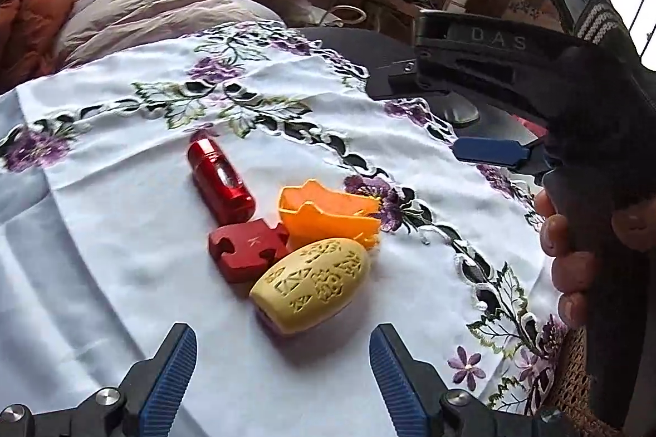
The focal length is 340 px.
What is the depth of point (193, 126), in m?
0.274
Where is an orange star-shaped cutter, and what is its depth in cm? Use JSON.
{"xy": [326, 214], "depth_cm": 21.0}
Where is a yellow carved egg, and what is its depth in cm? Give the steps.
Location: (310, 283)
Edges: (293, 252), (335, 315)
Size in pixels = sqrt((335 - 293)^2 + (315 - 252)^2) = 76 px
Actual size ≈ 4.1 cm
Distance = focal length * actual size / size in pixels = 340 * 4.1 / 76 = 18.3 cm
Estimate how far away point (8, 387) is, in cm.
12.1
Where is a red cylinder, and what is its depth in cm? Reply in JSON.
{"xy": [221, 182], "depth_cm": 21.7}
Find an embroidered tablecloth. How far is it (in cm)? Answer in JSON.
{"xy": [79, 294], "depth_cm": 16.6}
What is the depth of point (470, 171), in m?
0.330
